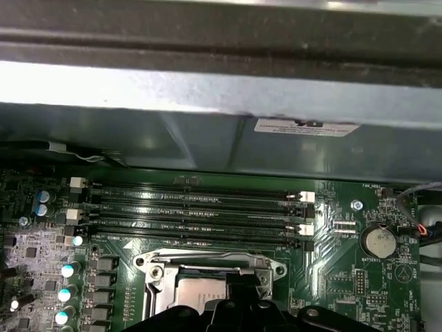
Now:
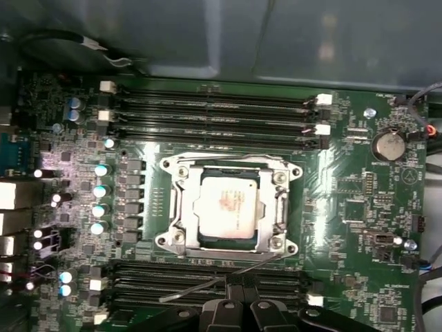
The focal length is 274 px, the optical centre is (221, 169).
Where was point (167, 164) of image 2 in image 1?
[141, 262]
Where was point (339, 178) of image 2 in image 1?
[327, 276]
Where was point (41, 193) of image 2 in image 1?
[0, 294]
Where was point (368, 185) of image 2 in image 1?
[359, 283]
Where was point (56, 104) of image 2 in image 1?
[25, 195]
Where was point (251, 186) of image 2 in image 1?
hidden
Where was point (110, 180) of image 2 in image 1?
[78, 279]
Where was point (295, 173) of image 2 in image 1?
[279, 272]
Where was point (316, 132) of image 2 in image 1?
[300, 231]
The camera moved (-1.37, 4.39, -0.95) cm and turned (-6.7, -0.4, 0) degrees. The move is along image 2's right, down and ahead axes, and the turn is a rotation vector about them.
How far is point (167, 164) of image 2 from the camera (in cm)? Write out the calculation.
Match in image 1: (141, 262)
Lens distortion: small
With the camera's turn undone = (141, 262) rotated by (6.7, 0.4, 0) degrees = (146, 227)
Disparity in y = 227 - 164 = 63 px
Pixels from centre = 227 - 169 = 58 px
Depth = (focal length × move down - pixels from centre × move ahead) / disparity = (274 × 4.39 - 58 × (-0.95)) / 63 = (1202.86 - (-55.1)) / 63 = 1257.96 / 63 = 20.0 cm
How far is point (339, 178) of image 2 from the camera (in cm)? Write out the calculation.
Match in image 1: (327, 276)
Lens distortion: small
With the camera's turn undone = (327, 276) rotated by (6.7, 0.4, 0) degrees = (325, 241)
Disparity in y = 241 - 178 = 63 px
Pixels from centre = 241 - 169 = 72 px
Depth = (focal length × move down - pixels from centre × move ahead) / disparity = (274 × 4.39 - 72 × (-0.95)) / 63 = (1202.86 - (-68.4)) / 63 = 1271.26 / 63 = 20.2 cm
